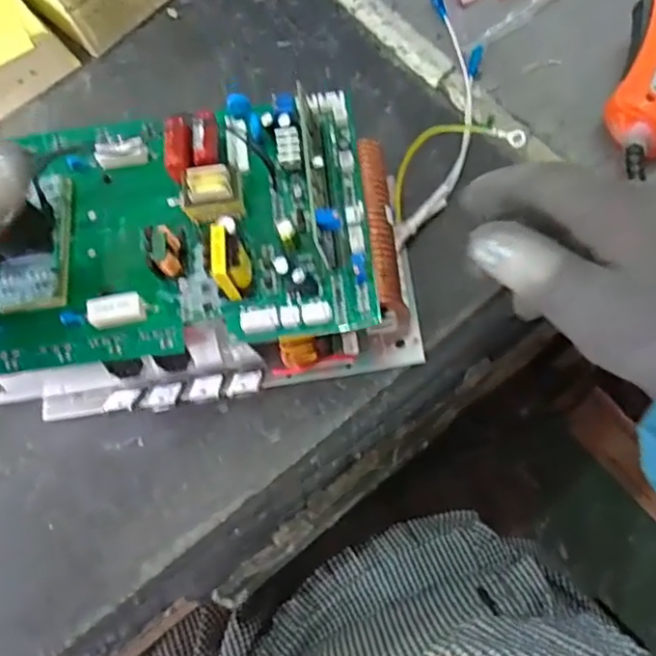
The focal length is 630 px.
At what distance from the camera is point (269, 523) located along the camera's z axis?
1.183 feet

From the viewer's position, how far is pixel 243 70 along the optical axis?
1.512 ft

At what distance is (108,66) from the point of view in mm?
477

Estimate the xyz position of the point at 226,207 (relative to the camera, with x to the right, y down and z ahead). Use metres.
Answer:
(-0.046, -0.056, 0.299)

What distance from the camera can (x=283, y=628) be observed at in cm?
48.8

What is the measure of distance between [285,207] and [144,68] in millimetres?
238

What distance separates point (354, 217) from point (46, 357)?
5.98 inches

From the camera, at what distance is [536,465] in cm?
111.7

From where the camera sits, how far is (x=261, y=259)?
0.30 m

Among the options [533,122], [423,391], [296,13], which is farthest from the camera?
[296,13]

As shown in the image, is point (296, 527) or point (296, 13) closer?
point (296, 527)

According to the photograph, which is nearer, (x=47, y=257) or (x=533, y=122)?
(x=47, y=257)

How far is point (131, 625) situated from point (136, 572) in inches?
1.09

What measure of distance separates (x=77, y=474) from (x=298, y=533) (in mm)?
131

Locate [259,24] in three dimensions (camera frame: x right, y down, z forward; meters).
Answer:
(-0.049, -0.227, 0.471)

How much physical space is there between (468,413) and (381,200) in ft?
2.79

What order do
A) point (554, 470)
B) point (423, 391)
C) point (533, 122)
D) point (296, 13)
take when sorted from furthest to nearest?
point (554, 470) > point (296, 13) > point (533, 122) > point (423, 391)

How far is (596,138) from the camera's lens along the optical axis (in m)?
0.40

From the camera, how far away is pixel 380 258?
342 mm

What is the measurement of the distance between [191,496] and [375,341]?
137 millimetres

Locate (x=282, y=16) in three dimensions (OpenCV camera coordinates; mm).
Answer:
(-32, -233, 472)

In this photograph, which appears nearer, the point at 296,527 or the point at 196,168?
the point at 196,168

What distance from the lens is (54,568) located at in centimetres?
36.8
